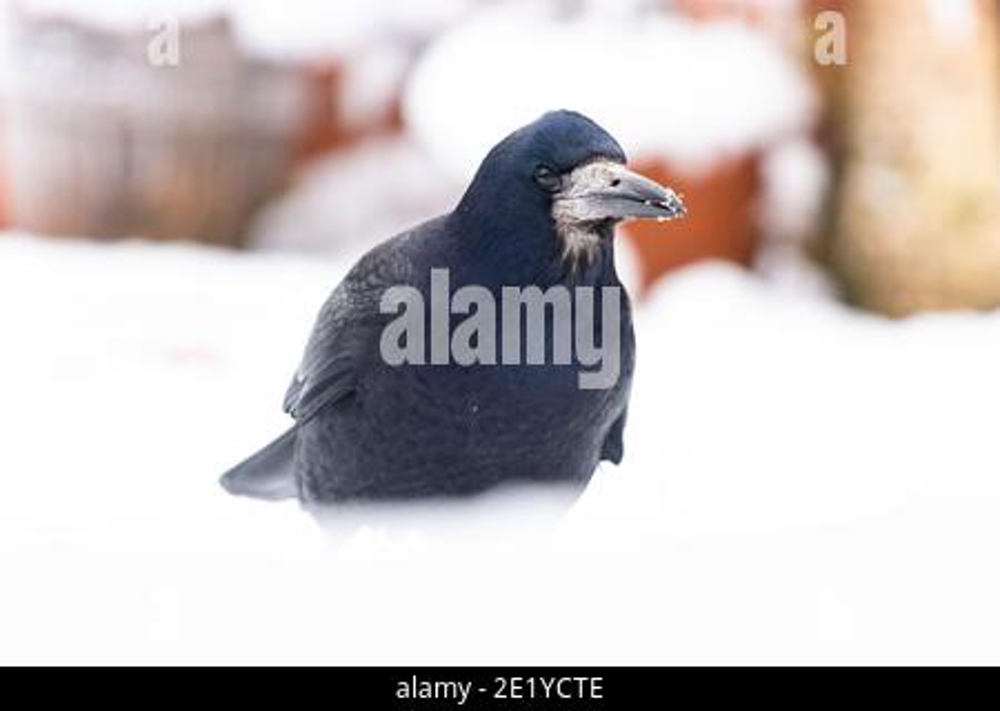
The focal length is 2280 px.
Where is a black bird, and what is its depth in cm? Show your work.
Position in the image: (481, 401)
Edge pixels: (321, 503), (627, 169)
Apparent size = √((627 − 321)² + (503 − 169)²) = 453 px
Actual size ≈ 30.0 cm
Distance = focal length × actual size / apparent size = 2280 × 30.0 / 453 = 151.0 cm
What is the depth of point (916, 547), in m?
1.56
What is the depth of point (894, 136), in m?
2.04
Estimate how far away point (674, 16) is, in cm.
200.5
